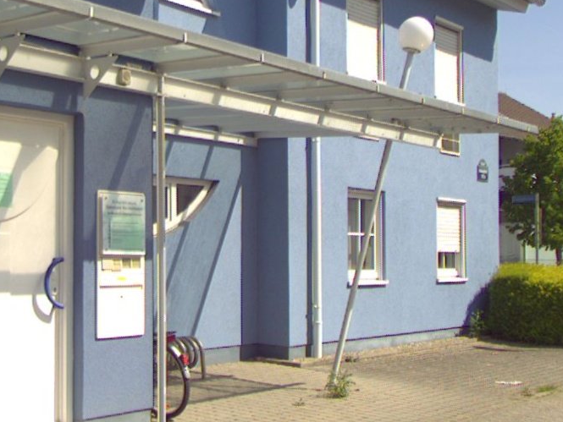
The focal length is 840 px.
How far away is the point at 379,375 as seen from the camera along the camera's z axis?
31.7 ft

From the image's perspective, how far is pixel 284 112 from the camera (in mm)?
7243

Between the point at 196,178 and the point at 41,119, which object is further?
the point at 196,178

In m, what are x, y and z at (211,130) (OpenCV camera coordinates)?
(-0.87, -0.94, 10.28)

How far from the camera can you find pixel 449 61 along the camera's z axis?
47.0 feet

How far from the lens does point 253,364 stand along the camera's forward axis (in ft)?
33.3

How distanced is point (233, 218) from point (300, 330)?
1.60m

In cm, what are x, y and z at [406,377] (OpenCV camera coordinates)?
(132, 176, 961)

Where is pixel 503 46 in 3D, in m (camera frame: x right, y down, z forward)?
(3.77, -2.78, 15.82)

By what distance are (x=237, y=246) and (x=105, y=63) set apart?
18.0 ft

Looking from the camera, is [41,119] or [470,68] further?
[470,68]

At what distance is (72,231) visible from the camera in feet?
18.2

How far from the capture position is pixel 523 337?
47.2ft

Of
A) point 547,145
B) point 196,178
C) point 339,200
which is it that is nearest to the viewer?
point 196,178

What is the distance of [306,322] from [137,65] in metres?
5.68

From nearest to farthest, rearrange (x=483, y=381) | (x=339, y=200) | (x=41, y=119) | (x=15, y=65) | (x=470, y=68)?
(x=15, y=65)
(x=41, y=119)
(x=483, y=381)
(x=339, y=200)
(x=470, y=68)

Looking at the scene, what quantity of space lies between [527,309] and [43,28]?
1079 cm

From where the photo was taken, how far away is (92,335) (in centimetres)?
550

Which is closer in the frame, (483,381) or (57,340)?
(57,340)

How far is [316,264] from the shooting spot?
11047mm

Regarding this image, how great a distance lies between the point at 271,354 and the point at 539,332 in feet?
17.5

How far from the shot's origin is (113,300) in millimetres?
5668

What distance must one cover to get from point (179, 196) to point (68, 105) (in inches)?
199
